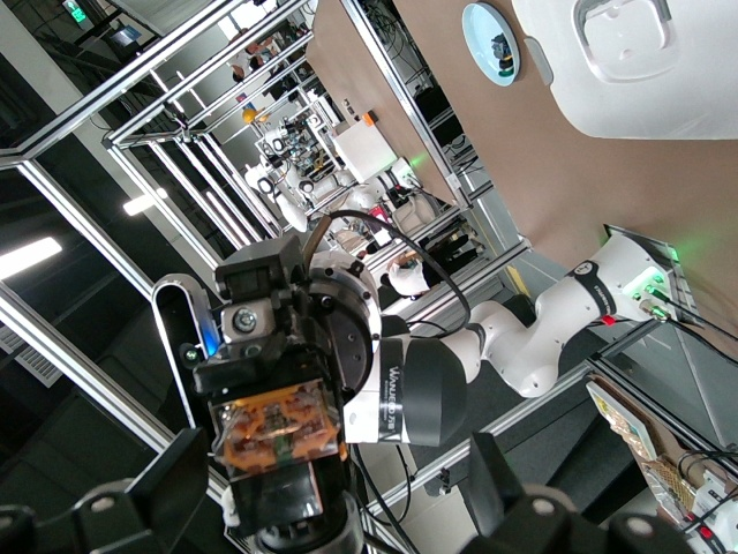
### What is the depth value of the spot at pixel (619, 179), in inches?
33.6

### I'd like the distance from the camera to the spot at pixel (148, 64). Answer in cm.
132.3

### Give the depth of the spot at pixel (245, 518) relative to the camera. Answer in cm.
18.2

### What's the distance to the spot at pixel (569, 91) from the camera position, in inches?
21.4

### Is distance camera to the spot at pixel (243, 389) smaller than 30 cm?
Yes

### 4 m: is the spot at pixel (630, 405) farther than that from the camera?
No

